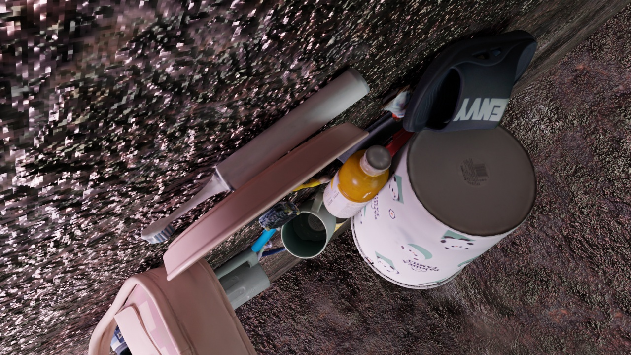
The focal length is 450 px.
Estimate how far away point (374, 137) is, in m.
0.657
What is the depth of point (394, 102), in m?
0.546
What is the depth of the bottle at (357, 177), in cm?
67.7
